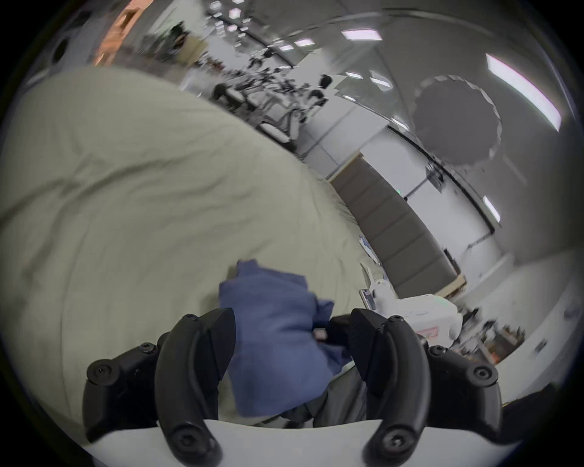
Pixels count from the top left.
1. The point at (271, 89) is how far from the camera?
339.0 centimeters
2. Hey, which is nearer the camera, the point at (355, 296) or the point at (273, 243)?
the point at (273, 243)
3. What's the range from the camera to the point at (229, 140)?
51.5 centimeters
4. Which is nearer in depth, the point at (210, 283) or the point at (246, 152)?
the point at (210, 283)
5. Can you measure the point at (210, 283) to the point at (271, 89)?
494.9 centimeters
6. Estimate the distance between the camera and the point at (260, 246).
30.6 centimeters
